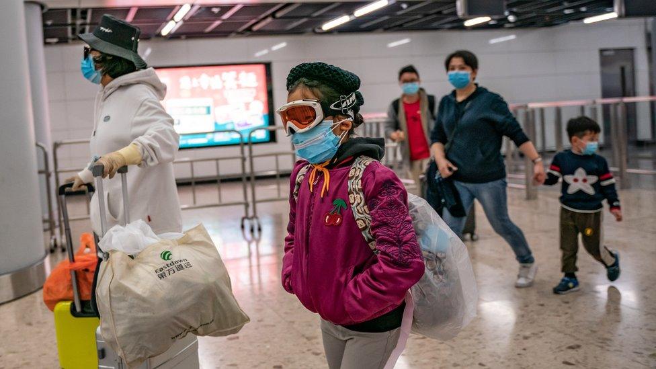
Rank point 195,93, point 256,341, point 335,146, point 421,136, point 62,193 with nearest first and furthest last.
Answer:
1. point 335,146
2. point 62,193
3. point 256,341
4. point 421,136
5. point 195,93

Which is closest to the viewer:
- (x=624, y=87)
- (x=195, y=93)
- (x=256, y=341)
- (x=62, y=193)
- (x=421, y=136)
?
(x=62, y=193)

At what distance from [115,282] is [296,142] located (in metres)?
0.82

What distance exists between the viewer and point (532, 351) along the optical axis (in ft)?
12.8

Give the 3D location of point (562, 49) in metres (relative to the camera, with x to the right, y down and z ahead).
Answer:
(6.24, -3.60, 19.00)

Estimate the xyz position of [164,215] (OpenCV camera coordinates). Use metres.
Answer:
(-0.77, 0.15, 3.37)

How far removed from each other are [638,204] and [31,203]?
713 centimetres

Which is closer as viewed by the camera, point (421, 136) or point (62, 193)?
point (62, 193)

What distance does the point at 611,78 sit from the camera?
19531 millimetres

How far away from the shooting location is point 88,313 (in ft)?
11.2

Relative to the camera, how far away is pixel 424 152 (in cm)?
729

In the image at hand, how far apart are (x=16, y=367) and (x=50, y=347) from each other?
33 cm

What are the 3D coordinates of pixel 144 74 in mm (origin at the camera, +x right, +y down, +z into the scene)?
(-877, -528, 3416)

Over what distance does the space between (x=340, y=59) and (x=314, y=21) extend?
2291 mm

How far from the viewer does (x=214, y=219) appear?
10.2 meters

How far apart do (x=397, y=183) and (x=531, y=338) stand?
2.51m

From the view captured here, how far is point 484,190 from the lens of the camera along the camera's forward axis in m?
4.92

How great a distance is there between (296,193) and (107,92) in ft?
4.95

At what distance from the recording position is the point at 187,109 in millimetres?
16422

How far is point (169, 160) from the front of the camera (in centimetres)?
322

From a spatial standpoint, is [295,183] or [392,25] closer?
[295,183]

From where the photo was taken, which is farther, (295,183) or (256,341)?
(256,341)

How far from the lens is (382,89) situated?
17.5 meters
